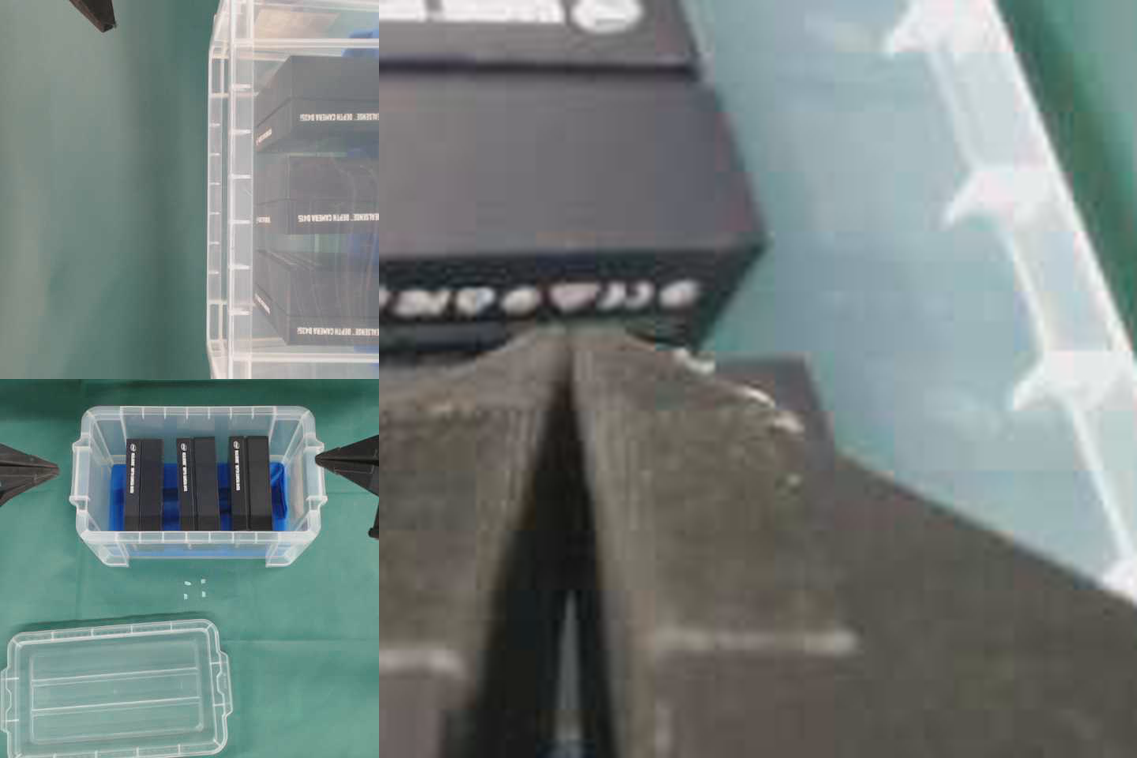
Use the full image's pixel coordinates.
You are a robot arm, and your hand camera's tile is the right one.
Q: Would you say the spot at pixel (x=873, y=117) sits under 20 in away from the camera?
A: yes
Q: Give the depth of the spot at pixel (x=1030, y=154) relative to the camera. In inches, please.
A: 13 in
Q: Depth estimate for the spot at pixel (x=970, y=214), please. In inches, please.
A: 13 in
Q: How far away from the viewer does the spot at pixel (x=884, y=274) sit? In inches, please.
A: 14 in
